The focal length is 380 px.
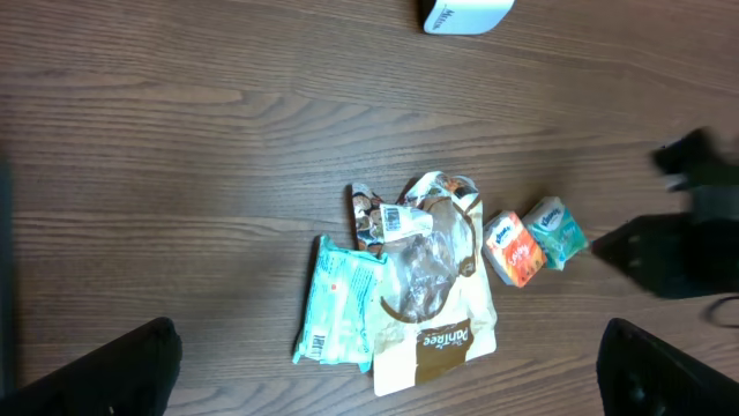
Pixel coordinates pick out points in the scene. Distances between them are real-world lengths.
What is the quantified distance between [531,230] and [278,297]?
0.934 feet

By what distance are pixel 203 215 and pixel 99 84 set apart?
5.69 inches

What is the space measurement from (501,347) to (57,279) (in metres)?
0.45

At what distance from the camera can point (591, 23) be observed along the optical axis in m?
0.48

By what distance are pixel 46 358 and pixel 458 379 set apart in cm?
39.7

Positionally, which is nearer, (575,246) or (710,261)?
(710,261)

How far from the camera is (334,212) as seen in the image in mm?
386

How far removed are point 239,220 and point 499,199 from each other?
28.9 centimetres

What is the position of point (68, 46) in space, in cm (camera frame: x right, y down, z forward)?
(-26.3, -14.1, 32.3)

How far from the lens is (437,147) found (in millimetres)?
419

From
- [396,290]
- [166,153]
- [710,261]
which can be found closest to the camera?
[710,261]

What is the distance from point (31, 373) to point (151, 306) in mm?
103

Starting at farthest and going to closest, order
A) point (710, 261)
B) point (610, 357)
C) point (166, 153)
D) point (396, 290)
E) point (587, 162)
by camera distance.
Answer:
point (587, 162)
point (396, 290)
point (166, 153)
point (710, 261)
point (610, 357)

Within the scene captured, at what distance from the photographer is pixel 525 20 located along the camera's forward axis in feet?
1.49

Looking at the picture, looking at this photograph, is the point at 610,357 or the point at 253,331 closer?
the point at 610,357

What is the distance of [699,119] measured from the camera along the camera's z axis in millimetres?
534

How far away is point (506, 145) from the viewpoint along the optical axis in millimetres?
444

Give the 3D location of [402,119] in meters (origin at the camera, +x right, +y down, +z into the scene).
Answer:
(0.034, -0.097, 0.408)

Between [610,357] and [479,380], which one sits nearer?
[610,357]

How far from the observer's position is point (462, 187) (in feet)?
1.31

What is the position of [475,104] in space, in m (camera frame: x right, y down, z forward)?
(0.120, -0.121, 0.433)

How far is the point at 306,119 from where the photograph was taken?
14.92 inches

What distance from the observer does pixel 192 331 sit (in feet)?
1.14
